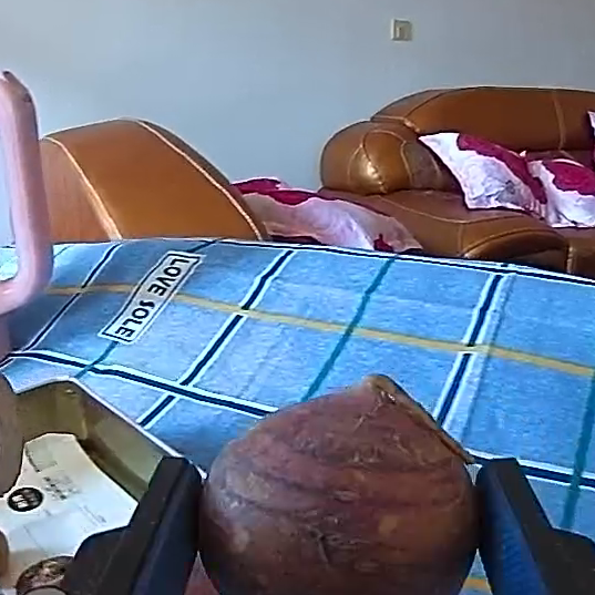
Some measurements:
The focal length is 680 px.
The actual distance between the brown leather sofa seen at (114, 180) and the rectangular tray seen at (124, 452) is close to one hundred one centimetres.
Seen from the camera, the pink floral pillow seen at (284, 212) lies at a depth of one hundred fifty-five centimetres.
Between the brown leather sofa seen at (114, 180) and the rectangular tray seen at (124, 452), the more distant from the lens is the brown leather sofa.
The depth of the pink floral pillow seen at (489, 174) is two hundred twenty-nine centimetres.
